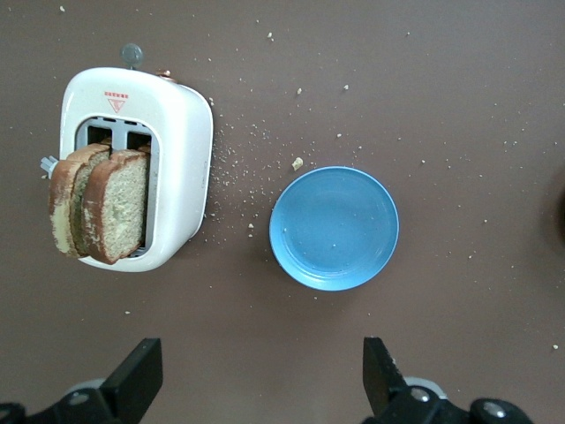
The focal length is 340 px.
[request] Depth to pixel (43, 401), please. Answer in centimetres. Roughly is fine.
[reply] It's roughly 61 centimetres from the lens.
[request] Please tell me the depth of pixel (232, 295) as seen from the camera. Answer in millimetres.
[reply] 569 millimetres, roughly.
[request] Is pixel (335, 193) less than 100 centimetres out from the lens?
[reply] yes
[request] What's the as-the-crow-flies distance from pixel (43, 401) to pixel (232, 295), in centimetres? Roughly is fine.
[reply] I get 41 centimetres.
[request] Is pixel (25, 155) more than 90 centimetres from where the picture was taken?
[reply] no
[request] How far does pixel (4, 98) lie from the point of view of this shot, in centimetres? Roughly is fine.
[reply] Around 49 centimetres.
